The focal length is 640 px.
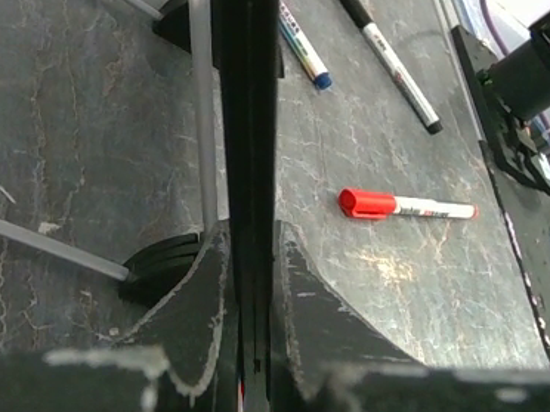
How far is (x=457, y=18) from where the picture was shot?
0.703 meters

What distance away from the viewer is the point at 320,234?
0.324m

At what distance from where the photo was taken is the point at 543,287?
0.472 m

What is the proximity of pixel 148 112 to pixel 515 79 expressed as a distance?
412 millimetres

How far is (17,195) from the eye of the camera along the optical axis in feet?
0.715

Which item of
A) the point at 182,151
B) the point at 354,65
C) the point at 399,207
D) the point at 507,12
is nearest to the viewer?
the point at 182,151

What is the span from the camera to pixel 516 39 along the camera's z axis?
838 millimetres

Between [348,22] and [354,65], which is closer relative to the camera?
[354,65]

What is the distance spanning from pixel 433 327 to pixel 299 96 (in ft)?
0.495

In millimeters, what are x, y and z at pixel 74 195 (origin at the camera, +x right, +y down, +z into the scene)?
(-74, -4, 235)

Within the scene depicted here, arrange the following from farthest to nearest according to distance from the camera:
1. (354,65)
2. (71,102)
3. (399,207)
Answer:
1. (354,65)
2. (399,207)
3. (71,102)

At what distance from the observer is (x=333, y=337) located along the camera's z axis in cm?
8.4

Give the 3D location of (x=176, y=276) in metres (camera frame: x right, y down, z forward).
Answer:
(-0.034, 0.024, 0.226)

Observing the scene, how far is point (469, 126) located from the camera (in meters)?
0.548

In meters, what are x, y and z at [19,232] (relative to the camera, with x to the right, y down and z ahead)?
(-0.085, 0.009, 0.212)

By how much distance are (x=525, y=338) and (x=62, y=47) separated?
325 millimetres

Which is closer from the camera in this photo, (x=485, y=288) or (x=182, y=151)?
(x=182, y=151)

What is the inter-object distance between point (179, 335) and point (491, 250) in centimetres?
40.0

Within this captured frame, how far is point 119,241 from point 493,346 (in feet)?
0.799

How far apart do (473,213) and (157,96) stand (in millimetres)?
249

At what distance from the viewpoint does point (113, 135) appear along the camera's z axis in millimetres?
263

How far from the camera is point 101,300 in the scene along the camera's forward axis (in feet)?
0.723
